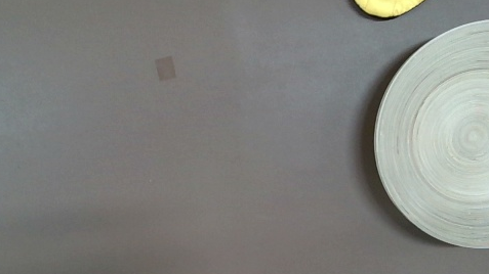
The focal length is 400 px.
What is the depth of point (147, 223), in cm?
57.0
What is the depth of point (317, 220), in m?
0.569
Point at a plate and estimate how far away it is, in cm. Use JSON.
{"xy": [455, 129], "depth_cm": 53.9}
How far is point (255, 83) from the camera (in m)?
0.546
